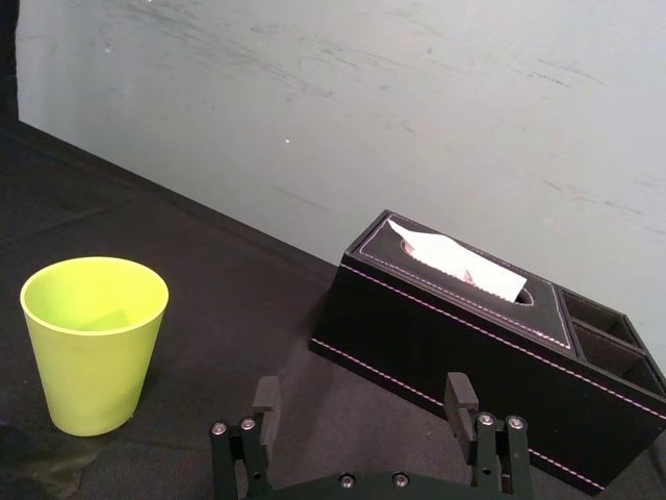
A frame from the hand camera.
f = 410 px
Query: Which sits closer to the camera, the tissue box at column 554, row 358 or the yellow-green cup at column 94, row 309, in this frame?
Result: The yellow-green cup.
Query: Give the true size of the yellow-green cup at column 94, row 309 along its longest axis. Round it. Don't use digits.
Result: Nine centimetres.
